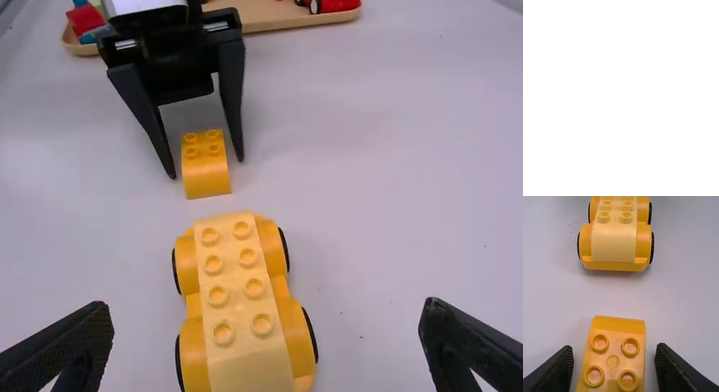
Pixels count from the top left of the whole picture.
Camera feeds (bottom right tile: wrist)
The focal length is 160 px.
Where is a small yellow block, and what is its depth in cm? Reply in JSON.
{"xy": [612, 361], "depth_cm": 7.9}
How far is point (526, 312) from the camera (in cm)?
12.0
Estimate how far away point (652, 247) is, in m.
0.126
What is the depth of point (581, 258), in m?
0.127
